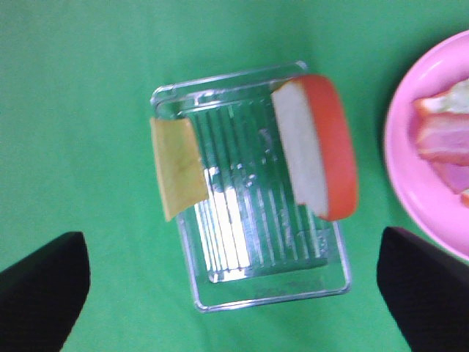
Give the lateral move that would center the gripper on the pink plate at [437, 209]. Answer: About 18.8 cm right.
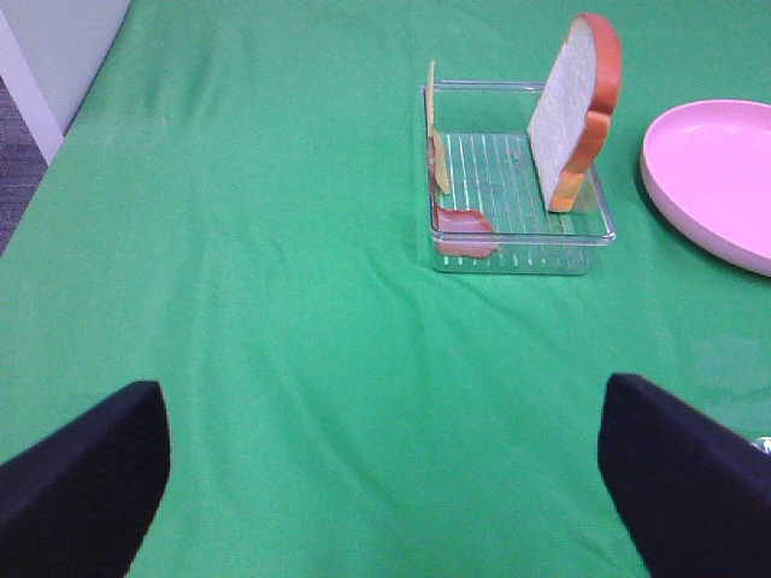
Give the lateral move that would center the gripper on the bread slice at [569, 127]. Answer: About 15.0 cm right.
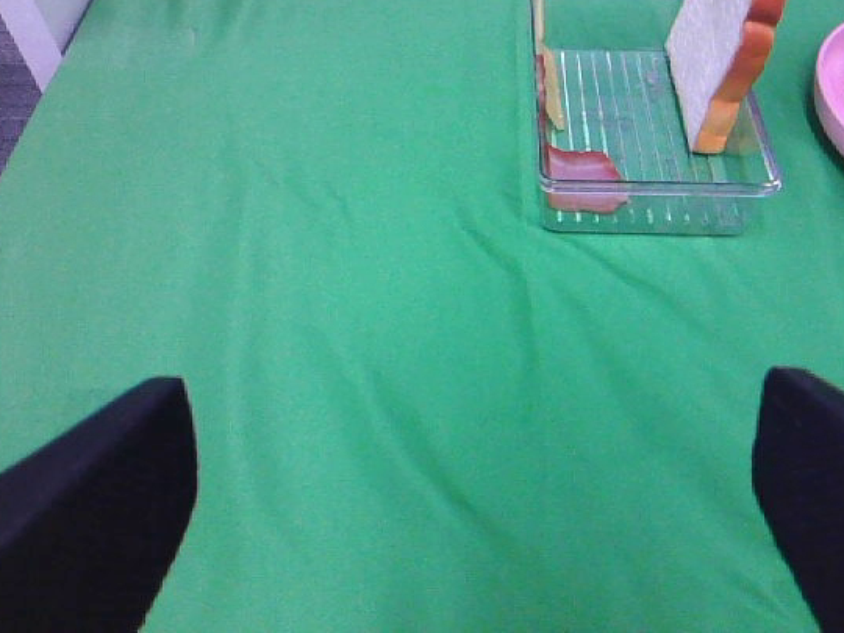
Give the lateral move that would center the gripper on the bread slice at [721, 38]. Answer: About 15.3 cm right.
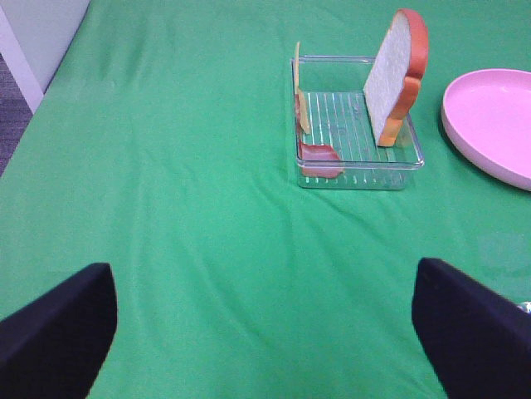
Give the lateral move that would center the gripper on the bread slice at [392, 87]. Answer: About 15.0 cm right.
